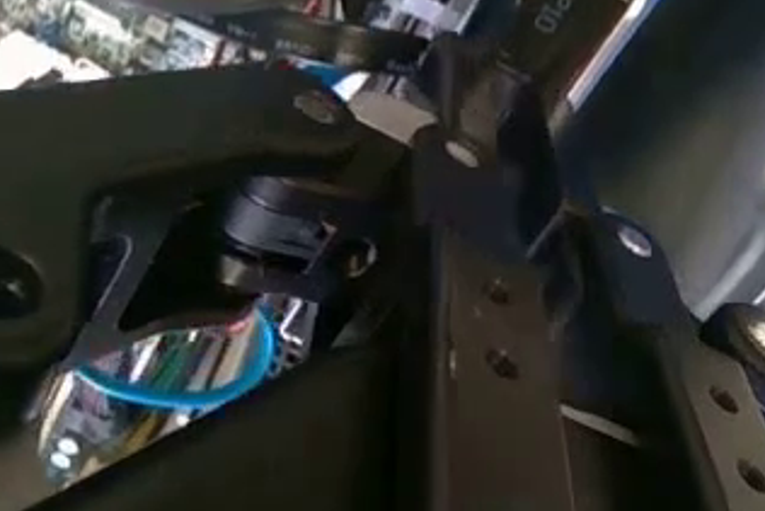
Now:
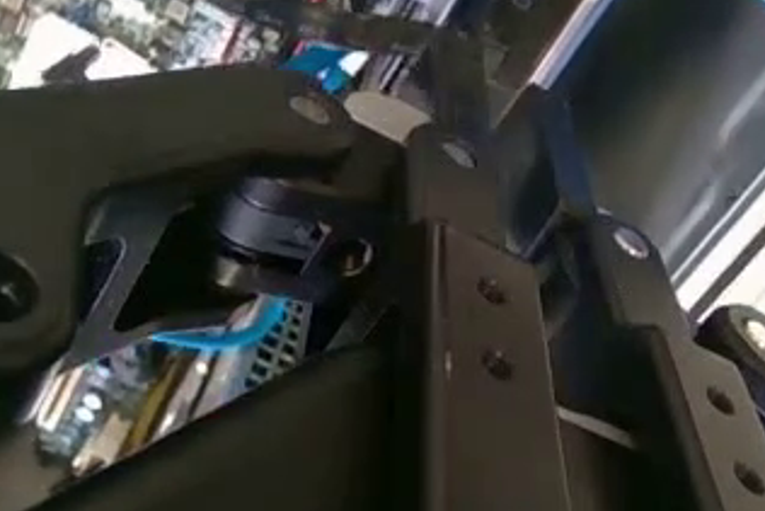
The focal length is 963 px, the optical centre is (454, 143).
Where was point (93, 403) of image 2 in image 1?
[69, 447]
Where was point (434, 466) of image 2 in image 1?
on the gripper
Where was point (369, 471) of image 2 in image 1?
on the gripper
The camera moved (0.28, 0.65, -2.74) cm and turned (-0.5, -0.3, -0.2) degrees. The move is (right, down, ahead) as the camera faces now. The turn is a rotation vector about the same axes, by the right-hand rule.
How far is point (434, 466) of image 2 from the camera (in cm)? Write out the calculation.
In image 1: it moves with the camera, so can't triangulate
Estimated depth ≈ 7.2 cm
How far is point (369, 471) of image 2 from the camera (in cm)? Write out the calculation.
In image 1: it moves with the camera, so can't triangulate
Estimated depth ≈ 7.9 cm
